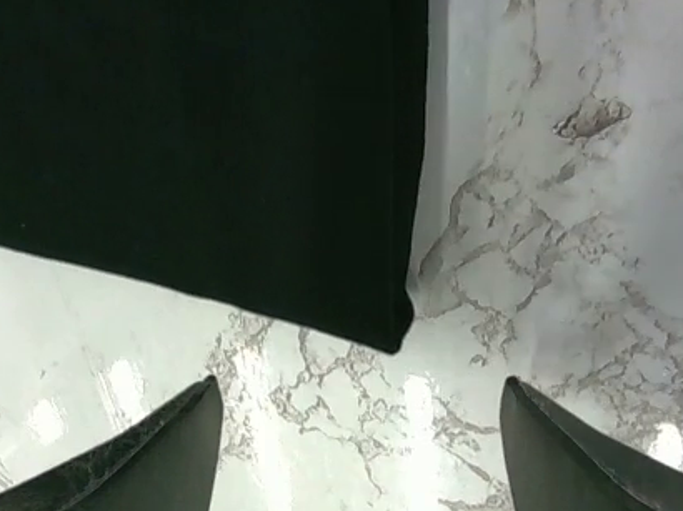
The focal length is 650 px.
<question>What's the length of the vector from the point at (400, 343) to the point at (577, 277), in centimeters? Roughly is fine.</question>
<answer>5 centimeters</answer>
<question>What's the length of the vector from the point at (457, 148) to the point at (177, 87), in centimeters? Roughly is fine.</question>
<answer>6 centimeters</answer>
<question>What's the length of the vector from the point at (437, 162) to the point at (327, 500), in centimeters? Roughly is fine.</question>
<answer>12 centimeters</answer>
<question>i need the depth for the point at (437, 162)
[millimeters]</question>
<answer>141 millimeters</answer>
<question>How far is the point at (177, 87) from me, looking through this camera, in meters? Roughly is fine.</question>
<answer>0.15 meters</answer>
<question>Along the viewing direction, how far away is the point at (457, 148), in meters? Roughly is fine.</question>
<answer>0.14 meters</answer>
